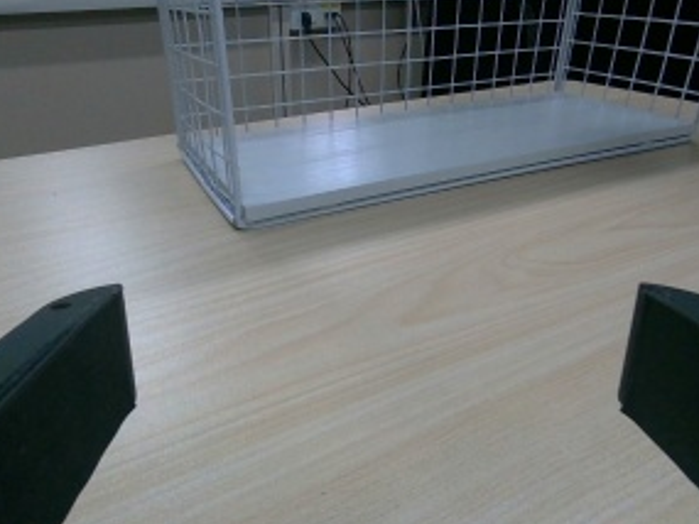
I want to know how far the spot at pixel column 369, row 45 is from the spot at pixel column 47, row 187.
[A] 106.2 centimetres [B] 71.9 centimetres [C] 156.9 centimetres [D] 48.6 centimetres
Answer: [C] 156.9 centimetres
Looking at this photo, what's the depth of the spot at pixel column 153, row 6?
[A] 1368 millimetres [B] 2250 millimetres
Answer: [A] 1368 millimetres
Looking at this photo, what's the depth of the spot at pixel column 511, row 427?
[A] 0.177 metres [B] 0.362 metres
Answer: [A] 0.177 metres
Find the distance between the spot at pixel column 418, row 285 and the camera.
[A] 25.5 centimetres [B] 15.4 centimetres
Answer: [A] 25.5 centimetres
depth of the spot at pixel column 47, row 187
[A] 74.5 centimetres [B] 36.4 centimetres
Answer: [B] 36.4 centimetres
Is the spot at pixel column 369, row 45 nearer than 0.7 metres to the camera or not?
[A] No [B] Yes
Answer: [A] No
